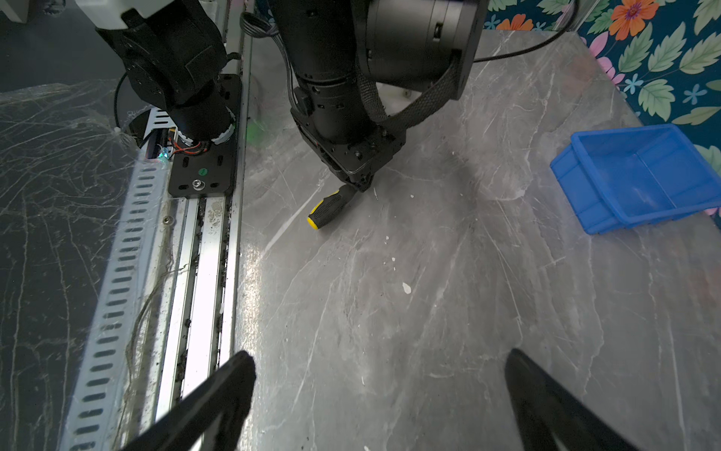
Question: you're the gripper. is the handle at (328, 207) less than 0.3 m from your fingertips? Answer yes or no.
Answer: Yes.

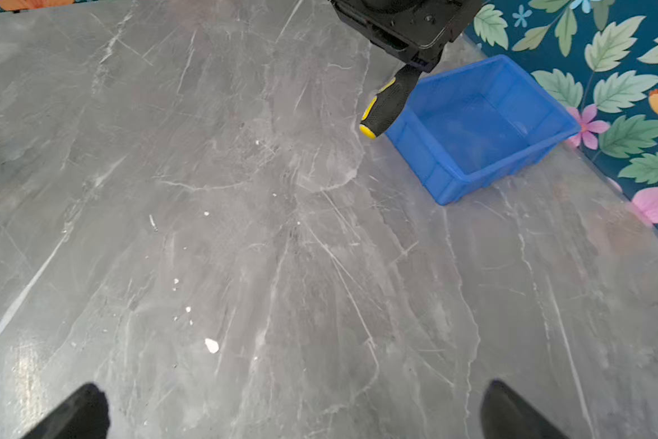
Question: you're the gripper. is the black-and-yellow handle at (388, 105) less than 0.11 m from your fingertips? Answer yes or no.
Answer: No.

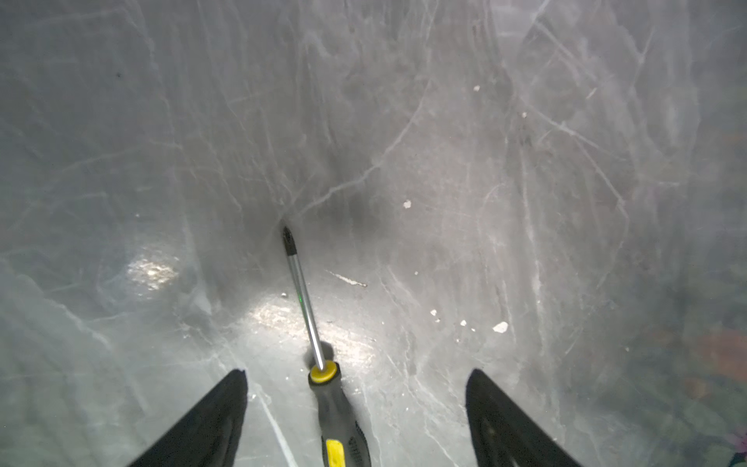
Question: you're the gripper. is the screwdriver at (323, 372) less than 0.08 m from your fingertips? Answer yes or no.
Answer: Yes.

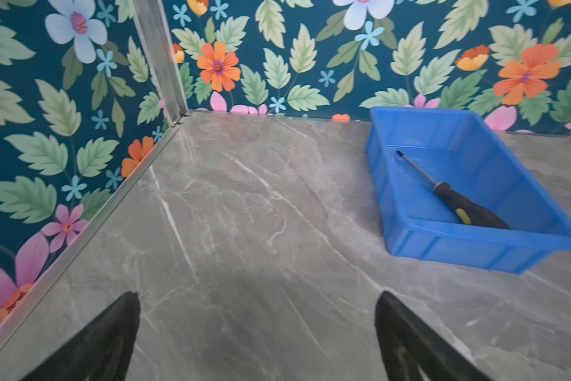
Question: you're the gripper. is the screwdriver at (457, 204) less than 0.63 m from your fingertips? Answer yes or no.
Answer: Yes.

